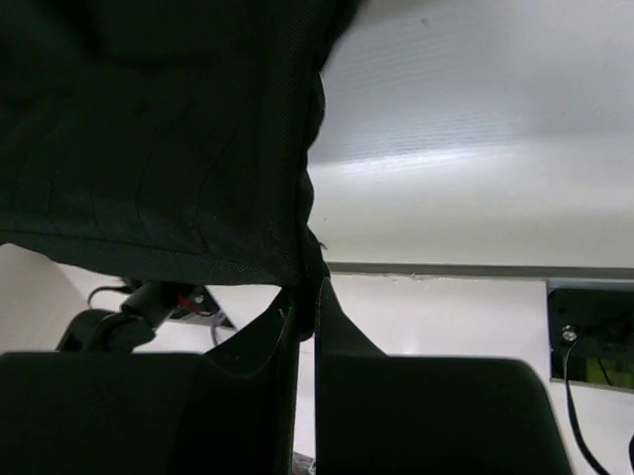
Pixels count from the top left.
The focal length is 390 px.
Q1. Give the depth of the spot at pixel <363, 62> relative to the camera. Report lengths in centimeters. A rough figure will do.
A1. 27 cm

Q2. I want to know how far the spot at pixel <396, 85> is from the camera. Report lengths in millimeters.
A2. 268 mm

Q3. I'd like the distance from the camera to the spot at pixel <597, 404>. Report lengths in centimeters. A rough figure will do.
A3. 36 cm

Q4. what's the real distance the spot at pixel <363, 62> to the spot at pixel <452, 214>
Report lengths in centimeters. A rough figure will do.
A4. 13 cm

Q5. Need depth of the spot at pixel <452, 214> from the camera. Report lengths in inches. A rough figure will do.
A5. 12 in

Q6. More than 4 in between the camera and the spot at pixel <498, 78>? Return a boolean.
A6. True

